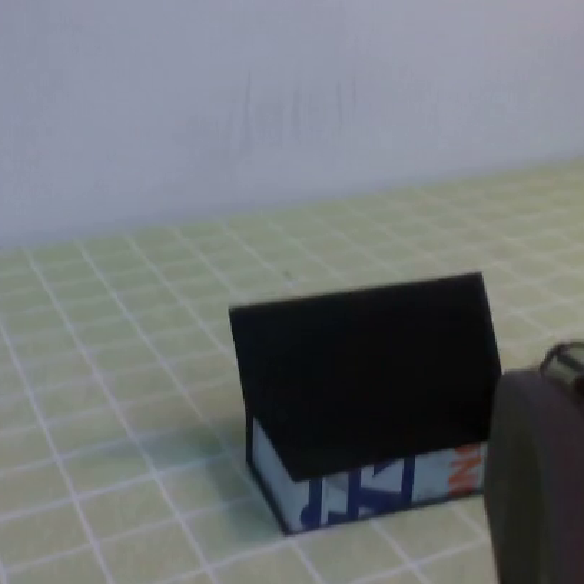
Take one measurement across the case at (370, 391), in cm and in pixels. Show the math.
Actual span ≈ 13.0 cm
Edges: (355, 289), (388, 513)
Span in the image = sqrt((388 - 355)^2 + (513 - 289)^2) = 226 px
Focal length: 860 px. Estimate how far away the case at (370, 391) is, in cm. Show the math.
Distance from the camera = focal length * actual span / span in the image = 860 * 13.0 / 226 = 49.5 cm
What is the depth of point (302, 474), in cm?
46.1
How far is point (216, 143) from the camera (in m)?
0.871
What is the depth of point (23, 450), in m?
0.542
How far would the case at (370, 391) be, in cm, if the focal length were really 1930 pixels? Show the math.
Distance from the camera = focal length * actual span / span in the image = 1930 * 13.0 / 226 = 111.0 cm
